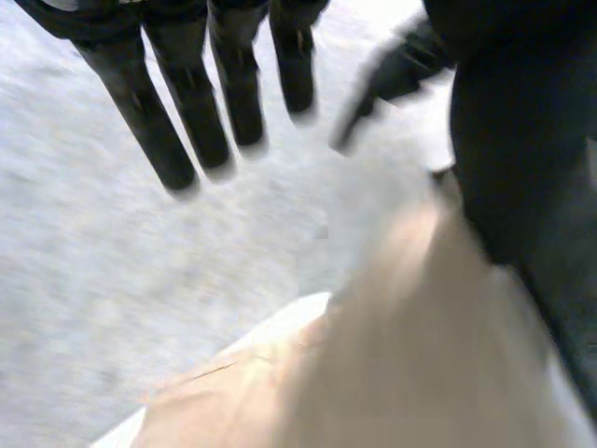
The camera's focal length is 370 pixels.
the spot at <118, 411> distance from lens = 55 cm.
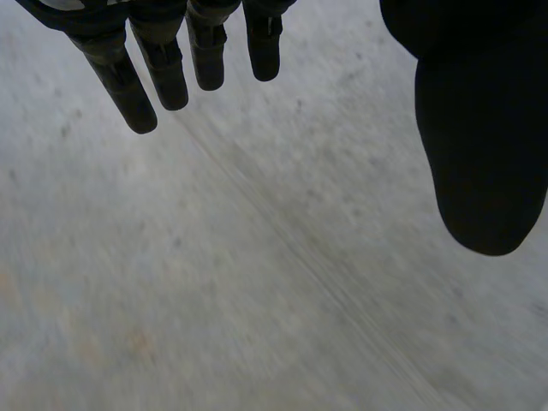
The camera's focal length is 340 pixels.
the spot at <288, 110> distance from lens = 61 cm.
